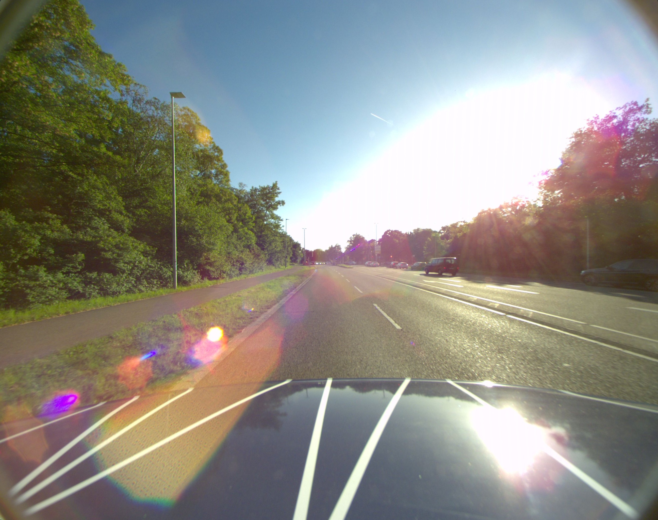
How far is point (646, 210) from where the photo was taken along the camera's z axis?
2154 cm

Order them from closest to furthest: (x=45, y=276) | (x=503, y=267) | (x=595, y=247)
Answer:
1. (x=45, y=276)
2. (x=595, y=247)
3. (x=503, y=267)

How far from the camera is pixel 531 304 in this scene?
8347 millimetres

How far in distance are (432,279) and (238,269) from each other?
1712cm

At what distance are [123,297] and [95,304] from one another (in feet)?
4.74

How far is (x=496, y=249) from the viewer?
33.2m

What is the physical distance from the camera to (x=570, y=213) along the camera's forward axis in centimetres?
2488

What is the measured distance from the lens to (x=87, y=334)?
18.4 ft

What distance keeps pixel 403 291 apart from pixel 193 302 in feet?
32.8

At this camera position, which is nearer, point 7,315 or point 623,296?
point 7,315

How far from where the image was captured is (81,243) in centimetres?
827

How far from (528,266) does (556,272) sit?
3.70 m

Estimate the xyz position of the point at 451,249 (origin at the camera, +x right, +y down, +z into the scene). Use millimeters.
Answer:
(26627, -2848, 50796)

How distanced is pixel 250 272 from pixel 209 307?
1638 cm

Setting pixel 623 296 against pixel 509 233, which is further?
pixel 509 233

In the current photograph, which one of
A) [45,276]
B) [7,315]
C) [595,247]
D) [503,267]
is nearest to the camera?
[7,315]

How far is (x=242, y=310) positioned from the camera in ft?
26.4

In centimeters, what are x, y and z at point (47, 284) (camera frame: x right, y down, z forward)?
(-885, 67, 724)

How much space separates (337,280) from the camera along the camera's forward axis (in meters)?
19.8

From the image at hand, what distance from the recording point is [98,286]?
8697 millimetres

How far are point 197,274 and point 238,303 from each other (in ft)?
24.0

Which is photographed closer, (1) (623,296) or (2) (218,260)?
(1) (623,296)

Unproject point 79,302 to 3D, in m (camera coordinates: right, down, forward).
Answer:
(-8.71, 1.38, 8.02)
